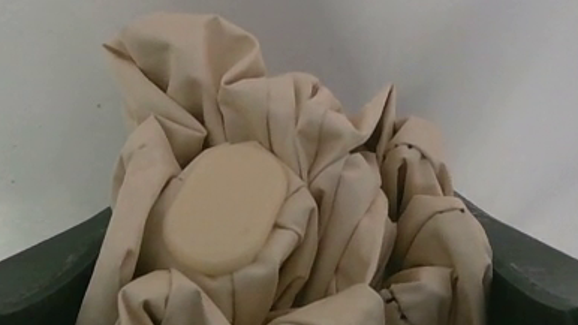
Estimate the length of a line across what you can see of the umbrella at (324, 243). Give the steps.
Actual span ≈ 6.0 cm
Edges: (103, 242), (488, 245)
Span in pixels = √((488 - 103)² + (245 - 242)²) = 385 px
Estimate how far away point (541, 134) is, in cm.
19.2
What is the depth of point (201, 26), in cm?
10.9
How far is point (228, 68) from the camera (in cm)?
10.9
